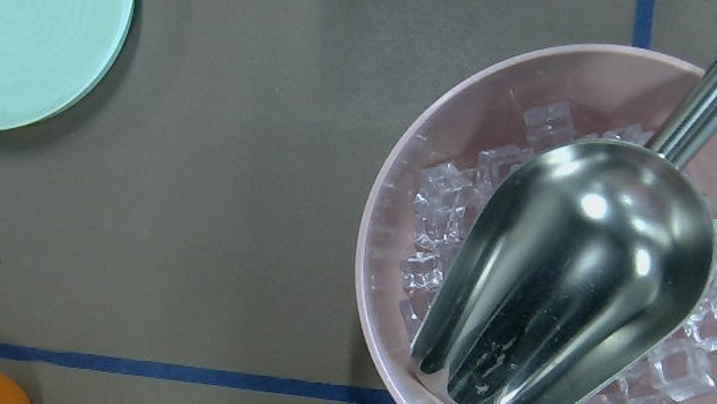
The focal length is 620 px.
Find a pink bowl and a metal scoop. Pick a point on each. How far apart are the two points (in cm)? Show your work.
Pink bowl: at (616, 85), depth ≈ 29.8 cm
Metal scoop: at (587, 256), depth ≈ 27.5 cm
Offset in the image plane ≈ 8.6 cm
Depth offset = 29.8 − 27.5 = 2.3 cm
Straight-line distance = √(offset in the image plane² + depth offset²) = √(8.6² + 2.3²) = 8.9 cm
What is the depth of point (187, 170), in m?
0.397
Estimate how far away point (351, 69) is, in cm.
38.7
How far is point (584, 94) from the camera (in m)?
0.309
